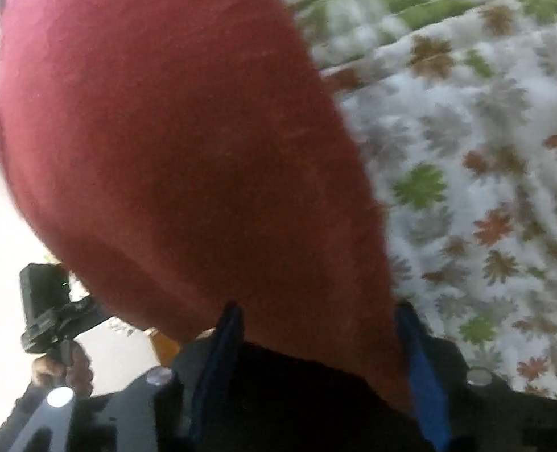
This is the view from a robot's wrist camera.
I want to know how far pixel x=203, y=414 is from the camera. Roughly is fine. 8 cm
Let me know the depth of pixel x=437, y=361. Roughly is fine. 8 cm
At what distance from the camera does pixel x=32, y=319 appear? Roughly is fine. 38 cm
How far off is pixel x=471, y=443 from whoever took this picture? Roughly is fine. 5 cm
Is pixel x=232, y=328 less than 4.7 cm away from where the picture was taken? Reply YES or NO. NO
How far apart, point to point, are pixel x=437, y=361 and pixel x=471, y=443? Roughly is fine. 3 cm
